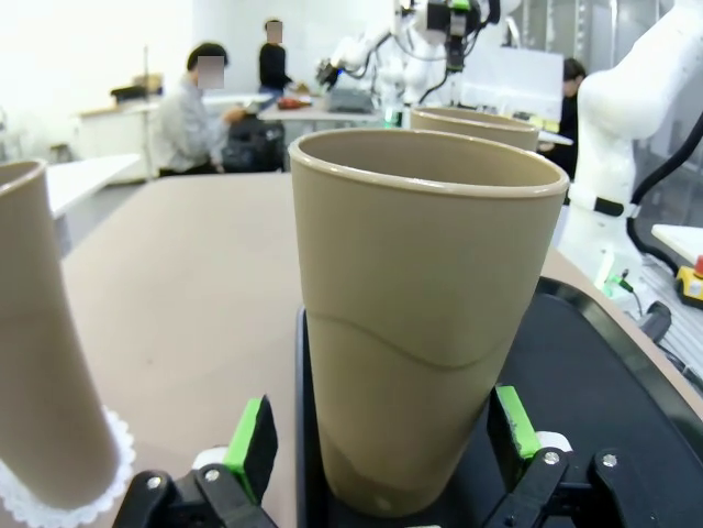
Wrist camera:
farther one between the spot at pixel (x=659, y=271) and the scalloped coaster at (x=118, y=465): spot at pixel (x=659, y=271)
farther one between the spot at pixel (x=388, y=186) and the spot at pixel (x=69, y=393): spot at pixel (x=69, y=393)
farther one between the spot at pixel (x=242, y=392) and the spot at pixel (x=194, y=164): spot at pixel (x=194, y=164)
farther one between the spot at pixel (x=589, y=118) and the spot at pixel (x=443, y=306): spot at pixel (x=589, y=118)
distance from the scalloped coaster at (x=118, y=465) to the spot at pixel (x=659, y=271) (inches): 40.5
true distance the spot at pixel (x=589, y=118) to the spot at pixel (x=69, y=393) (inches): 28.5
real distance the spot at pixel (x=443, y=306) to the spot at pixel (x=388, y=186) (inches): 1.3
